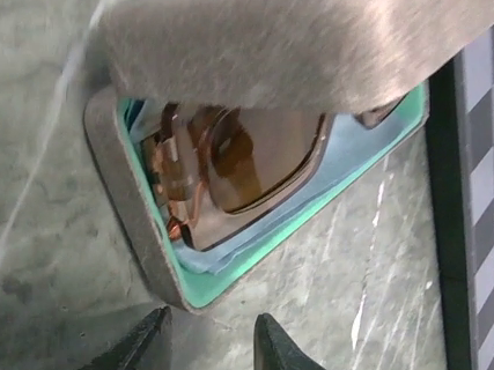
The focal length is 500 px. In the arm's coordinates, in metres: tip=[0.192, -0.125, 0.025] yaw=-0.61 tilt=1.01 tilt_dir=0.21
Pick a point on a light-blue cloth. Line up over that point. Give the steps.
Light-blue cloth: pixel (354, 145)
Going straight down, the gripper lands at: (211, 319)
Offset right in the picture ≈ 0.074 m
Offset up in the picture ≈ 0.052 m
Picture right, in the arm's axes = (cos(yaw), sin(yaw)) = (cos(-0.61), sin(-0.61)) = (0.820, -0.573)
Picture up, in the arm's axes = (-sin(yaw), cos(yaw)) = (0.573, 0.820)
Move = offset right × picture right + offset up × picture up = 0.074 × (0.820, -0.573) + 0.052 × (0.573, 0.820) = (0.090, 0.000) m
Target = tip + move = (0.192, -0.125) + (0.090, 0.000) = (0.282, -0.125) m
Length of the move = √(0.090² + 0.000²) = 0.090 m
Lined up before moving (within 0.02 m)? 0.090 ≥ 0.02, so no
